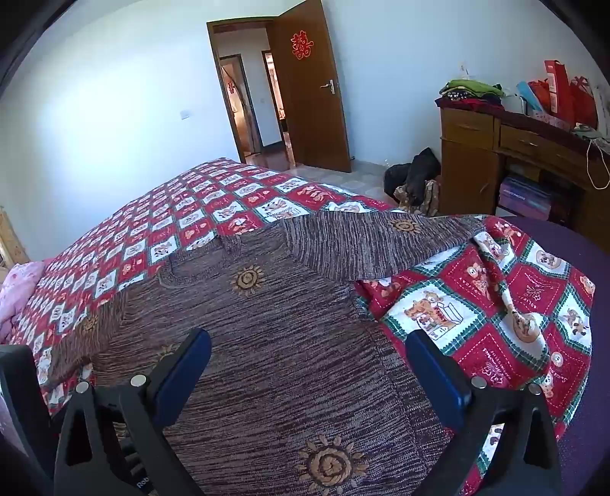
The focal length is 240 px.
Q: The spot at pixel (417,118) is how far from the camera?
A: 150.3 centimetres.
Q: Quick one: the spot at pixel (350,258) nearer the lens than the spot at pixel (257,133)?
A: Yes.
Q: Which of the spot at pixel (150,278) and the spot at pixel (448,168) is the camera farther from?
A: The spot at pixel (448,168).
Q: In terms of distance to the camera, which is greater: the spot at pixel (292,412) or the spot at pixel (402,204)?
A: The spot at pixel (402,204).
